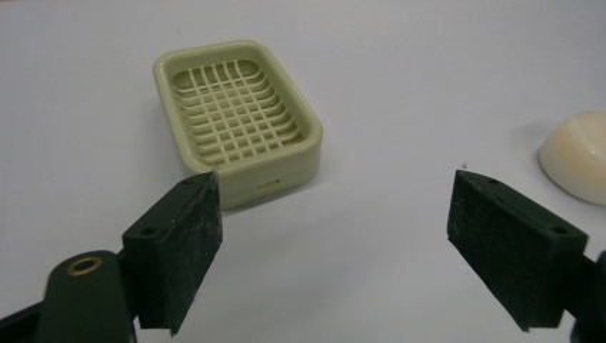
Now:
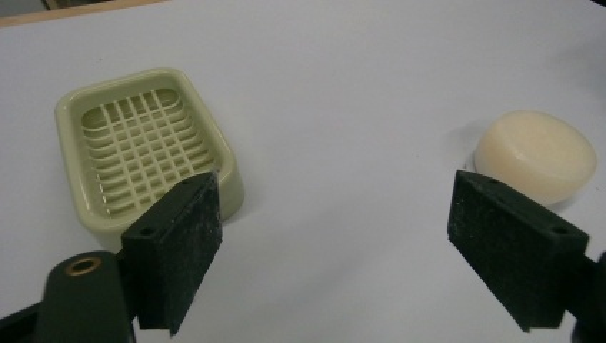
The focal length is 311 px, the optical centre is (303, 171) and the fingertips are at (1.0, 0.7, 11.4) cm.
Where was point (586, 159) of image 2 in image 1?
out of view
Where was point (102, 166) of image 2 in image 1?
[192, 123]
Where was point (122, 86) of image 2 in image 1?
[208, 53]
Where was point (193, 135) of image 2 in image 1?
[275, 104]
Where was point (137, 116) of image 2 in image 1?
[221, 83]
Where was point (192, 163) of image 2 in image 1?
[274, 129]
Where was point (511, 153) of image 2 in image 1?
[587, 149]
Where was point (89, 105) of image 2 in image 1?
[179, 67]
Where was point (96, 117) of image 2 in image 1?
[184, 80]
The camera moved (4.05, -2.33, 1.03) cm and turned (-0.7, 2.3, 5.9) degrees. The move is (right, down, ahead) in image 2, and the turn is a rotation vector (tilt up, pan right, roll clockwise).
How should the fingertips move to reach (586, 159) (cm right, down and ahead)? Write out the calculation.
Match in image 1: out of view, so can't triangulate
Estimated depth ≈ 19.4 cm
Right of the camera ≈ 17.9 cm
Down from the camera ≈ -0.8 cm
From the fingertips = (right, down, depth) - fingertips = (17.9, -0.8, 19.4) - (1.0, 0.7, 11.4) = (16.9, -1.5, 8.0) cm
Between the fingers? no
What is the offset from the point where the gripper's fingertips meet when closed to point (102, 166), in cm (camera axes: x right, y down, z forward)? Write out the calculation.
Match in image 1: (192, 123)
Lens distortion: small
Corrected for the turn = (192, 123) rotated by (0.7, -2.3, -5.9) degrees = (173, 131)
Parallax in x = 173 - 102 = 71 px
Pixels from centre = 173 - 303 = -130 px
Depth = (focal length * move right - pixels from centre * move ahead) / parallax = (311 * 4.05 - (-130) * 1.03) / 71 = (1259.55 - (-133.9)) / 71 = 1393.45 / 71 = 19.6 cm
Right of the camera = (x - centre x) * depth / focal length = (102 - 303) * 19.6 / 311 = -12.7 cm
Down from the camera = (y - centre y) * depth / focal length = (166 - 171) * 19.6 / 311 = -0.3 cm
From the fingertips = (right, down, depth) - fingertips = (-12.7, -0.3, 19.6) - (1.0, 0.7, 11.4) = (-13.7, -1.0, 8.2) cm
Between the fingers? no
